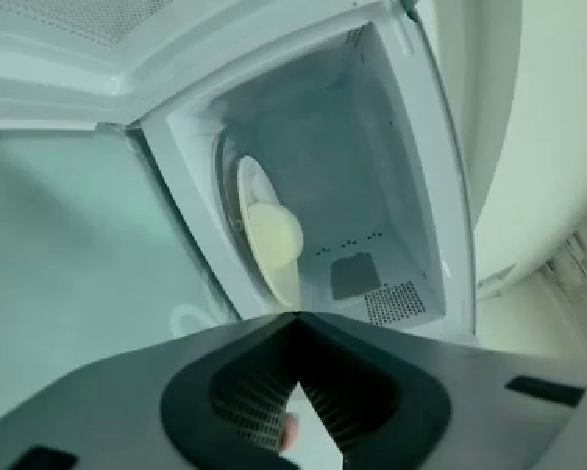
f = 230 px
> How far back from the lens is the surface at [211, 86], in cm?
about 15.1 centimetres
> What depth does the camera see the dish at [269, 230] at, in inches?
about 9.3 inches
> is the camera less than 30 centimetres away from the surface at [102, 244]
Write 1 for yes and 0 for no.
1
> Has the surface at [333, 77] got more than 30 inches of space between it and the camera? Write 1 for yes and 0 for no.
0
